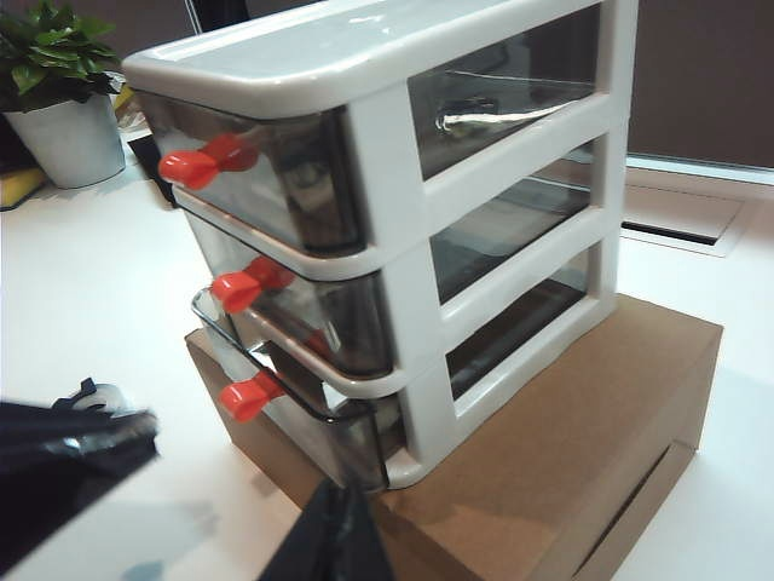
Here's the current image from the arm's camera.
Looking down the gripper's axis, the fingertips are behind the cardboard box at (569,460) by 0.09 metres.
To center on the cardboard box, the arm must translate right.
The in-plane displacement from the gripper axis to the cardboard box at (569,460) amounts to 0.08 metres to the right and 0.09 metres down.
